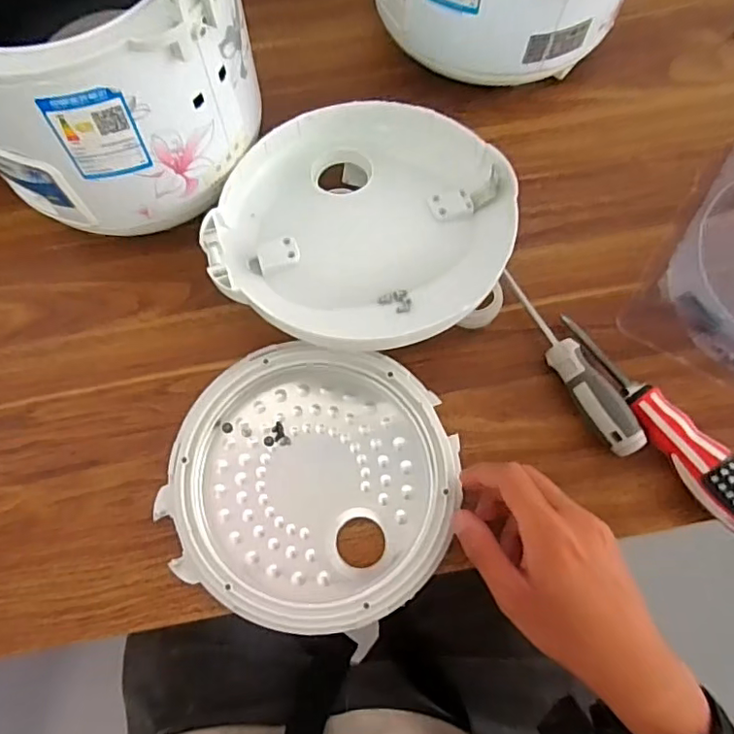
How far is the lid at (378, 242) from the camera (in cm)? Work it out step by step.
Opposite edges: (201, 224), (519, 224)
Real span: about 24.0 cm
Span in pixels = 519 - 201 = 318 px
Focal length: about 560 px
Distance = focal length * real span / span in pixels = 560 * 24.0 / 318 = 42.3 cm
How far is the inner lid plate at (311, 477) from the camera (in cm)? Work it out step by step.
Opposite edges: (362, 352), (263, 627)
Real span: about 20.3 cm
Span in pixels = sqrt((362 - 263)^2 + (627 - 352)^2) = 292 px
Distance = focal length * real span / span in pixels = 560 * 20.3 / 292 = 38.9 cm
